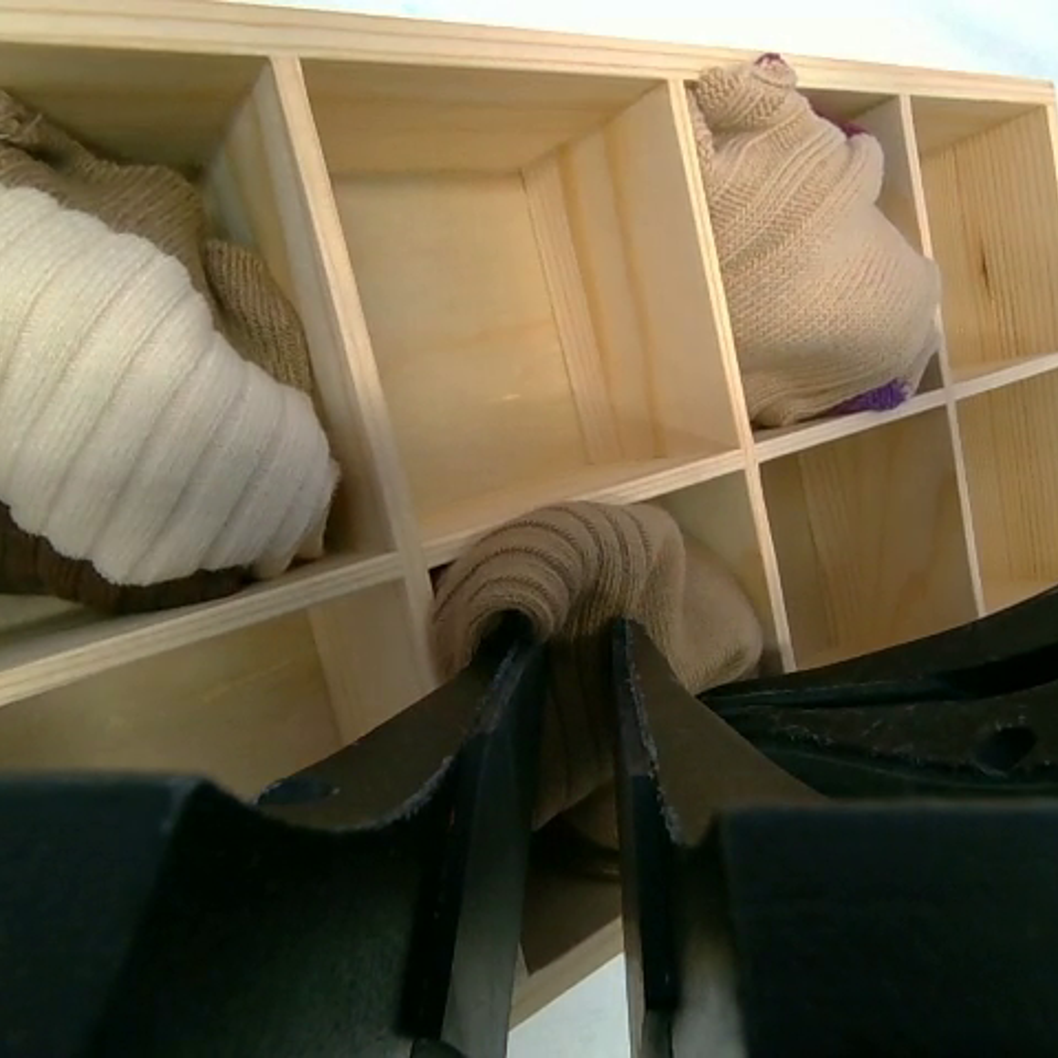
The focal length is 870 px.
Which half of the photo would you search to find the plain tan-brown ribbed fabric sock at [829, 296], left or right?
right
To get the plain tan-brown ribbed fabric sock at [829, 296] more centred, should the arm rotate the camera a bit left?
no
